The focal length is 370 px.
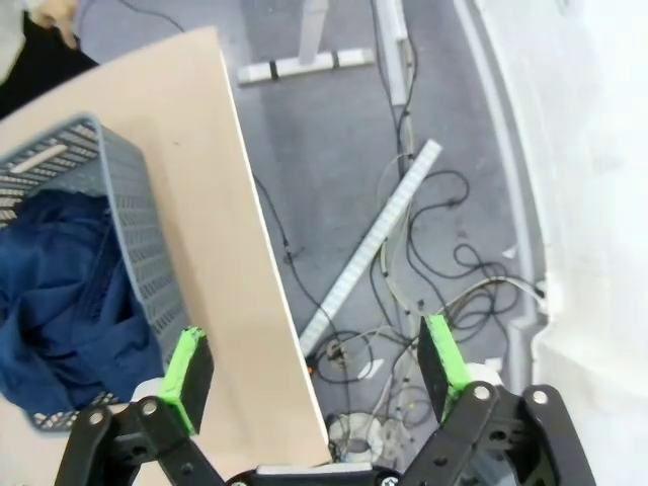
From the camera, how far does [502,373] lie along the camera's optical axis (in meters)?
1.460

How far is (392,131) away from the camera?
1310 mm

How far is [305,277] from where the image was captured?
1333 mm

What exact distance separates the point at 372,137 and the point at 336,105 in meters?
0.173

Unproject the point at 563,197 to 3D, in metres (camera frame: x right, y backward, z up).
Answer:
(0.856, -1.132, 0.196)

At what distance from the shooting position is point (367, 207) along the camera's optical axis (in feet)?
4.365

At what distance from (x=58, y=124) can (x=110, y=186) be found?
3.58 inches

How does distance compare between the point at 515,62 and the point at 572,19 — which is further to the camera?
the point at 515,62

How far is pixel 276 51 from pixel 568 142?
1090 mm

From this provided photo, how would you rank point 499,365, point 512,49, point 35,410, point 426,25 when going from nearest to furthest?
point 35,410 → point 512,49 → point 426,25 → point 499,365

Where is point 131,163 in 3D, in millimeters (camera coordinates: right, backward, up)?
(-204, -349, 94)

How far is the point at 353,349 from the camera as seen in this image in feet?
4.528

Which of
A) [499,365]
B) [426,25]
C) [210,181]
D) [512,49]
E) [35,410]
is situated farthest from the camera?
[499,365]

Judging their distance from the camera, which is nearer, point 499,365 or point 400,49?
point 400,49

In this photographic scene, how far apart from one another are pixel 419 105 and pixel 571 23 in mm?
664

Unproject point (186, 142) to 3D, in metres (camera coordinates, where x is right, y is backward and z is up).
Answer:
(-0.162, -0.404, 0.130)

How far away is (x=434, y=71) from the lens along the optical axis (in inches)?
51.17

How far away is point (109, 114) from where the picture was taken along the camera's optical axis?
39.1 cm

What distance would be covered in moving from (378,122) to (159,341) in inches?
47.14

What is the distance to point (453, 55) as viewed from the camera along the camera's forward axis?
1.296 meters

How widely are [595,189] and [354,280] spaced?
89.8cm

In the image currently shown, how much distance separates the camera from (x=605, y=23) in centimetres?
65.8

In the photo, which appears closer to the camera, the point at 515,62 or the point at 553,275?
the point at 515,62
